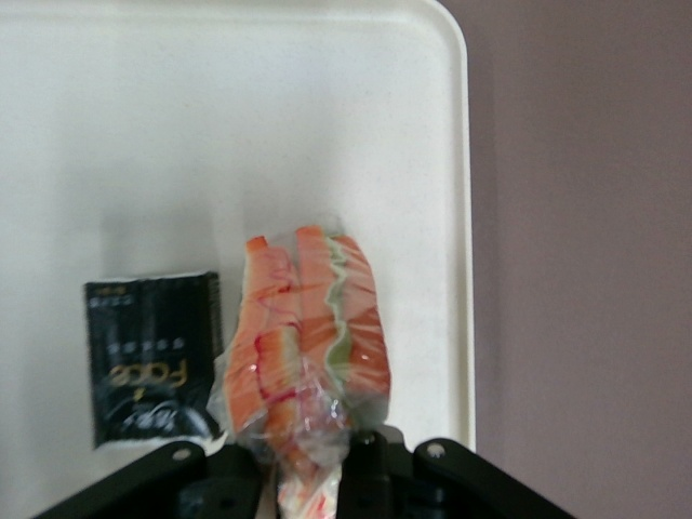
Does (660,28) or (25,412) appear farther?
(660,28)

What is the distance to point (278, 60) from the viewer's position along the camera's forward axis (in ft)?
0.694

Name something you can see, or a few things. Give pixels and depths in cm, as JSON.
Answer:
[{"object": "black packet", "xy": [145, 373], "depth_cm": 17.5}, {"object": "sandwich", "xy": [308, 346], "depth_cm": 12.0}, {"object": "tray", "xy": [215, 108], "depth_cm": 20.9}]

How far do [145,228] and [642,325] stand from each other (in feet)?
0.858

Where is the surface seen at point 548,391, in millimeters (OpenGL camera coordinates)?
(103, -68, -215)

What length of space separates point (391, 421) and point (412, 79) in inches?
6.89

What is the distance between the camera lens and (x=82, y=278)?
0.202 m

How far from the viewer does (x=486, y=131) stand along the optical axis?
21.7 cm

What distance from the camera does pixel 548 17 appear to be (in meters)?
0.221

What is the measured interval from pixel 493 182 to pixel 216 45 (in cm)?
15.8

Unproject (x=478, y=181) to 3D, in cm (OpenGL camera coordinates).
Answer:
(6.6, 4.1, -21.6)

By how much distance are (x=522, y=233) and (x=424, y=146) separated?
68mm

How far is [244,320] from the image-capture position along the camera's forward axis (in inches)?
5.17

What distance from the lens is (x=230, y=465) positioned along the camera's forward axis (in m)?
0.098

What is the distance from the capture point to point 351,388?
11.5 cm

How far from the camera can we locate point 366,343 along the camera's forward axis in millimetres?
125
